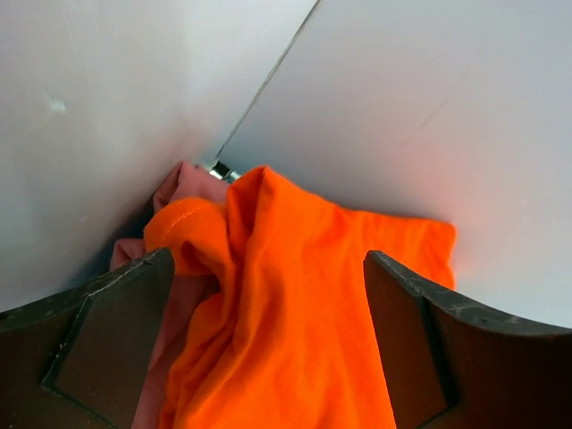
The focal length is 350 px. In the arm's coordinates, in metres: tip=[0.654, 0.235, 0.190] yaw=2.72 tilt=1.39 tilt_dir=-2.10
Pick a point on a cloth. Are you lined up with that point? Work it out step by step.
Cloth: at (185, 182)
Spot straight below the gripper: (211, 295)
Offset right in the picture ≈ -0.027 m
Offset up in the picture ≈ 0.062 m
Picture right, in the arm's axes = (cos(yaw), sin(yaw)) = (cos(2.72), sin(2.72)) = (-0.912, 0.409)
Picture up, in the arm's axes = (-sin(yaw), cos(yaw)) = (-0.409, -0.912)
Move = offset right · picture right + offset up · picture up = -0.027 · (-0.912, 0.409) + 0.062 · (-0.409, -0.912) = (-0.001, -0.068) m
New position = tip + move = (0.654, 0.235) + (-0.001, -0.068) = (0.653, 0.167) m
Distance to move = √((-0.001)² + (-0.068)²) = 0.068 m
Lined up (within 0.02 m)? 0.068 ≥ 0.02, so no
